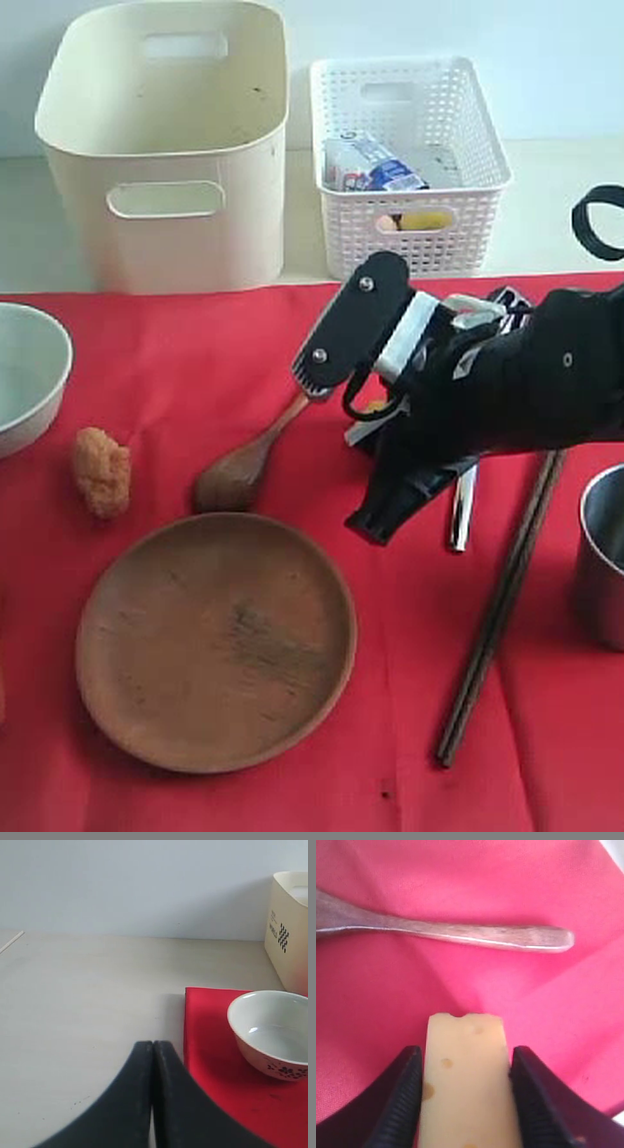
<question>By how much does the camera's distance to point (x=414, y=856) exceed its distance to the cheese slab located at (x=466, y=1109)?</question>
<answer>2.5 inches</answer>
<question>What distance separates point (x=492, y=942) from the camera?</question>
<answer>6.4 inches</answer>
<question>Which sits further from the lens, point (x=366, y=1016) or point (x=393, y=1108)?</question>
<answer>point (x=366, y=1016)</answer>
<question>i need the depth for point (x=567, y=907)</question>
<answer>7.3 inches</answer>
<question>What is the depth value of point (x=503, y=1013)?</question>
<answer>6.3 inches</answer>
